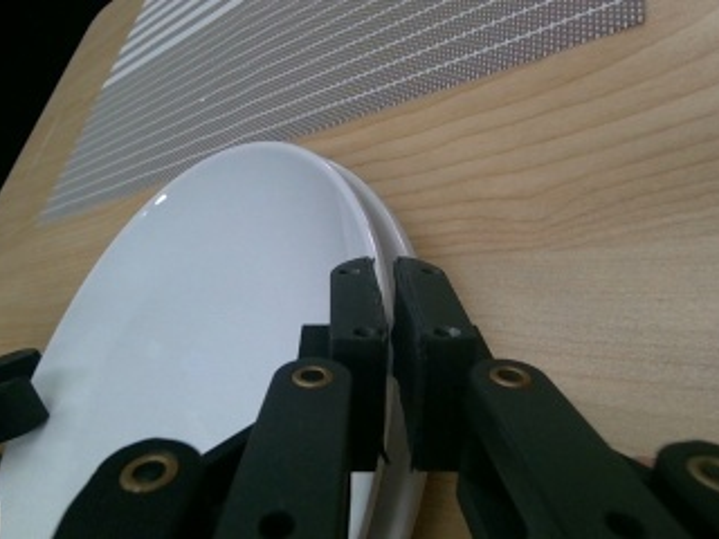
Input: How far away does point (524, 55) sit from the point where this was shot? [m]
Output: Approx. 0.172 m.
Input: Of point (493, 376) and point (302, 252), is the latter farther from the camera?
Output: Yes.
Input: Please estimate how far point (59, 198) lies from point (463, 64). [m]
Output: Approx. 0.367 m.
